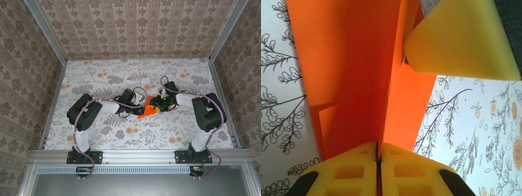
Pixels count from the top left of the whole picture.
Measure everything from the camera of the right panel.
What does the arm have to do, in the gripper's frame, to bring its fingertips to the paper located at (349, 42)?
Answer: Left by 1.5 cm, up by 5.0 cm and forward by 2.5 cm.
